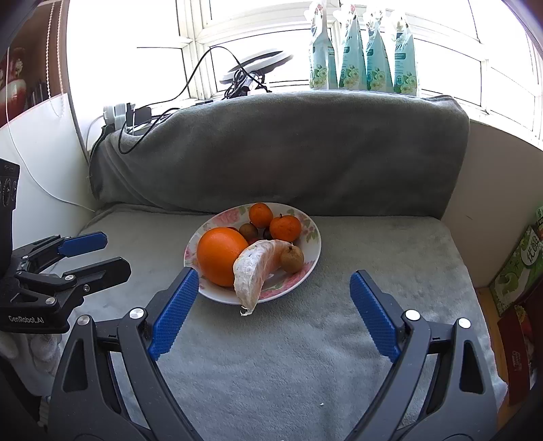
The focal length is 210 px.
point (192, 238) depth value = 281 mm.
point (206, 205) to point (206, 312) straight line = 207 mm.
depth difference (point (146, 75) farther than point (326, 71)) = 250 mm.
